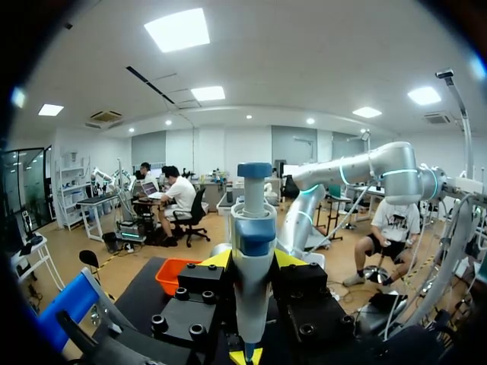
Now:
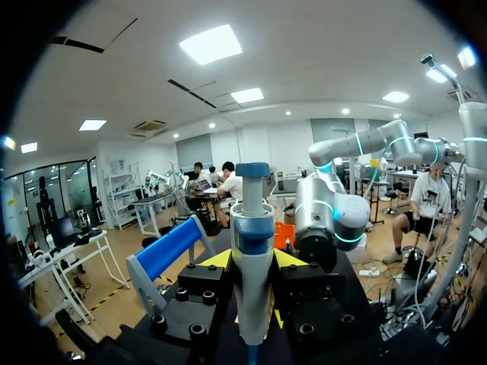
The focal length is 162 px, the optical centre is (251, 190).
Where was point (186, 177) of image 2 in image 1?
[134, 178]
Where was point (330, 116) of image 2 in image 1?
[293, 125]
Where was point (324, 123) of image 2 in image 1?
[285, 131]
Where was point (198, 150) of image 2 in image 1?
[152, 147]
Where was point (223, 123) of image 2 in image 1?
[180, 121]
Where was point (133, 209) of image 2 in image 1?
[80, 209]
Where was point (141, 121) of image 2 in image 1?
[97, 110]
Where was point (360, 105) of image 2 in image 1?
[327, 116]
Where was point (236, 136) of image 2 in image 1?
[192, 136]
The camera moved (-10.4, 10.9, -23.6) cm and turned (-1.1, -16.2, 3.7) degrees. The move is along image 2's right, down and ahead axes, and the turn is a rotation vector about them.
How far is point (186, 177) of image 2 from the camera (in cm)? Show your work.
In image 1: (134, 178)
Lens distortion: too large to triangulate
Depth by eye ≈ 335.1 cm
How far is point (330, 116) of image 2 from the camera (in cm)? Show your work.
In image 1: (293, 125)
Lens distortion: too large to triangulate
Depth by eye ≈ 464.8 cm
